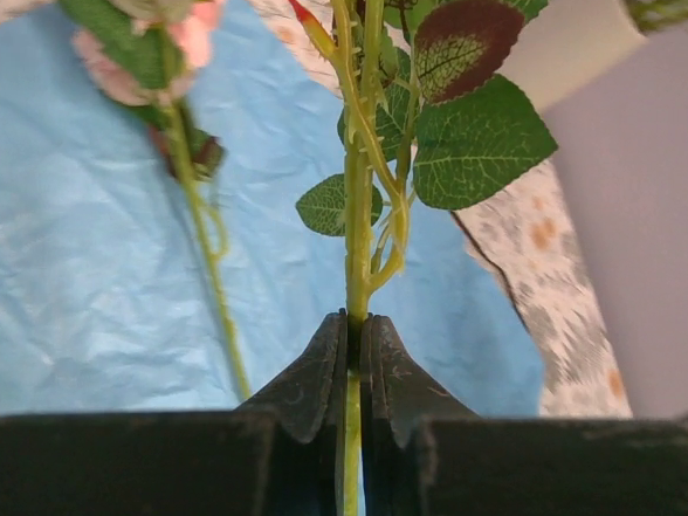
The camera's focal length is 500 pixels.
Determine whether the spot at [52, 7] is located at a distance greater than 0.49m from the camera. No
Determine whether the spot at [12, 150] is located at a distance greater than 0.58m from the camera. No
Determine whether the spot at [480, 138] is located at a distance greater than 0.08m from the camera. Yes
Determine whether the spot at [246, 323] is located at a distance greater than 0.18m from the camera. Yes
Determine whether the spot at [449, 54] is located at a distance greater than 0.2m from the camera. No
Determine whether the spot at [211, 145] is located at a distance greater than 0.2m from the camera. Yes
